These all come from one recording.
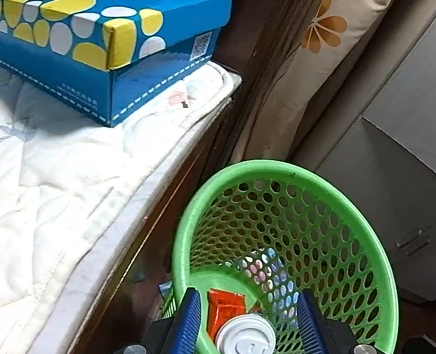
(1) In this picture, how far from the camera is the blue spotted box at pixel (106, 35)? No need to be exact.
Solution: That's 6 inches.
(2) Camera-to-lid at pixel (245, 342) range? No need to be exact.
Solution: Roughly 15 inches from the viewpoint.
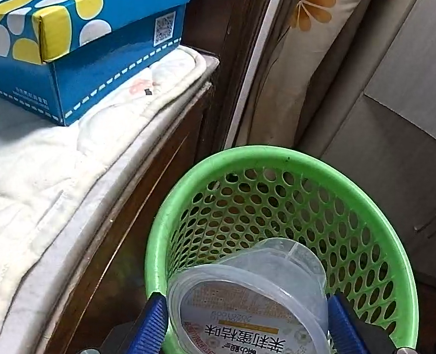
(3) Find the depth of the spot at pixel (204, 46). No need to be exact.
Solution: 12 inches, roughly.
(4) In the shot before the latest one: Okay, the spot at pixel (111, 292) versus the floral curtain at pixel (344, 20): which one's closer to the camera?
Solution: The spot at pixel (111, 292).
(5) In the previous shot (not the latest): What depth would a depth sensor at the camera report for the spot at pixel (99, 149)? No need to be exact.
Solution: Depth: 8 inches.
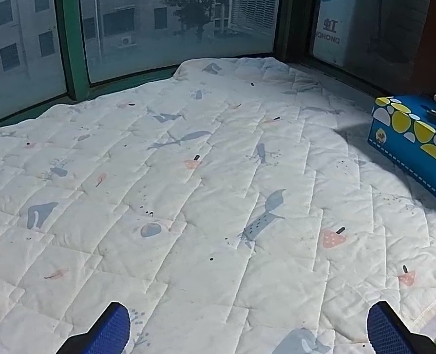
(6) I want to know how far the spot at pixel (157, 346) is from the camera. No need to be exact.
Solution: That's 8 inches.
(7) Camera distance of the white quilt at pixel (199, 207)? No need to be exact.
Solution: It's 13 inches away.
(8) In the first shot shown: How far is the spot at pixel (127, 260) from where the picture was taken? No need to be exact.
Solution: Around 9 inches.
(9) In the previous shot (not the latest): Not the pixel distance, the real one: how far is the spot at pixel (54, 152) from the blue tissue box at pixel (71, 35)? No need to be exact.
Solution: Estimated: 3 inches.
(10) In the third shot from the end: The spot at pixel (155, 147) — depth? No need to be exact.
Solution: It's roughly 9 inches from the lens.
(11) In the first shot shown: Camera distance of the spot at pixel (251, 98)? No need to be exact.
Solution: Approximately 15 inches.
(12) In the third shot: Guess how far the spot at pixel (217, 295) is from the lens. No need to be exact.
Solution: It's 10 inches away.
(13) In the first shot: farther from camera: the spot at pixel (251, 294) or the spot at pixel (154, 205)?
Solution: That's the spot at pixel (251, 294).
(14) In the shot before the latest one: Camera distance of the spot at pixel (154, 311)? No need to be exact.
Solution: The depth is 4 inches.
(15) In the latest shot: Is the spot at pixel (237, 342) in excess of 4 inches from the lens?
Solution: yes
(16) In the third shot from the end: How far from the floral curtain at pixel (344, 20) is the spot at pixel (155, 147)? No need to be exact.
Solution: About 19 inches.
